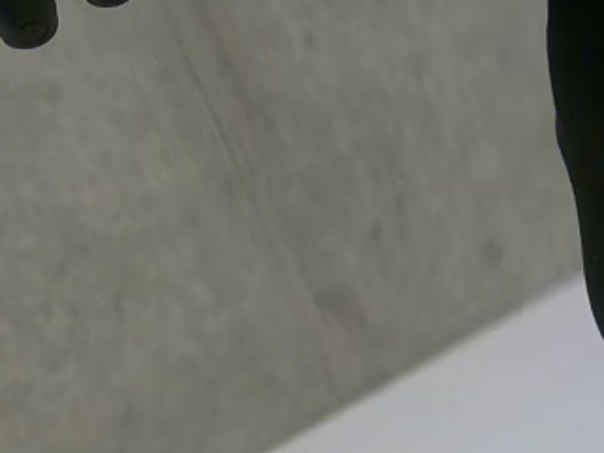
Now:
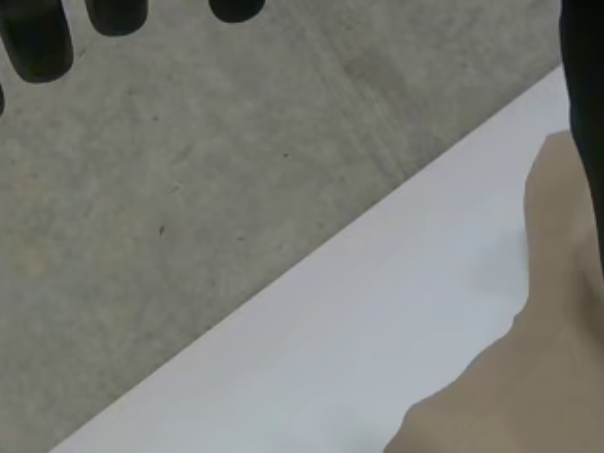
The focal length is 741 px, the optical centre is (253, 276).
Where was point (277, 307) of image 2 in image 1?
out of view
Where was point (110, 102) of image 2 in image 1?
[100, 299]
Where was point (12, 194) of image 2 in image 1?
out of view
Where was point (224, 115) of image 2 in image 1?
[201, 324]
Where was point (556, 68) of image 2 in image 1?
[497, 321]
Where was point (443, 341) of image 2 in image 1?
out of view
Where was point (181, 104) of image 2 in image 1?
[164, 310]
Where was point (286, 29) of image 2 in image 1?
[269, 257]
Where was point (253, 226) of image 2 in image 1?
[209, 426]
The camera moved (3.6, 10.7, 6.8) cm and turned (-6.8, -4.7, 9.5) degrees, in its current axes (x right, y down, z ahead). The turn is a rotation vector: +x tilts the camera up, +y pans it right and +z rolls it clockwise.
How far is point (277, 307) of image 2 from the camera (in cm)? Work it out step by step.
Same point in image 1: out of view, so can't triangulate
Estimated depth ≈ 62.0 cm
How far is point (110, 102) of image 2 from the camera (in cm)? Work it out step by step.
Same point in image 1: (100, 299)
Lens distortion: small
Without the rotation = (100, 299) rotated by (6.8, 4.7, -9.5) degrees = (161, 231)
Disparity in y = 231 − 102 = 129 px
Pixels from centre = 231 − 276 = -45 px
Depth = (focal length × move down − pixels from centre × move ahead) / disparity = (741 × 10.7 − (-45) × 6.8) / 129 = (7928.7 − (-306)) / 129 = 8234.7 / 129 = 63.8 cm
